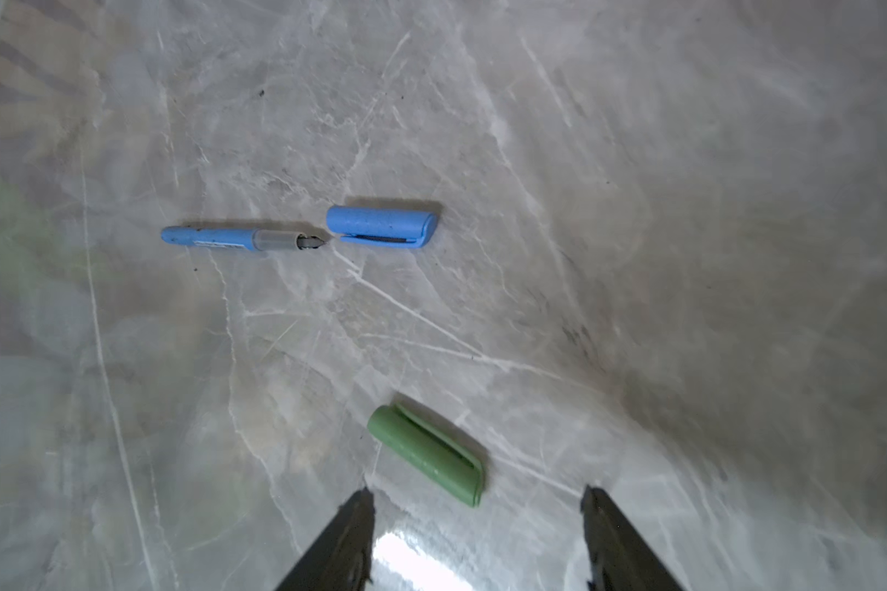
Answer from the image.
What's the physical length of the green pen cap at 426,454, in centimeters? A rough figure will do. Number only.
6
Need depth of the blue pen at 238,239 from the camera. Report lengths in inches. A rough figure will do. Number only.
8
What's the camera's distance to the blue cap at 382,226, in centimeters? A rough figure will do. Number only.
18
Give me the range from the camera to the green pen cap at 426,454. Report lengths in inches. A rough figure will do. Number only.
6
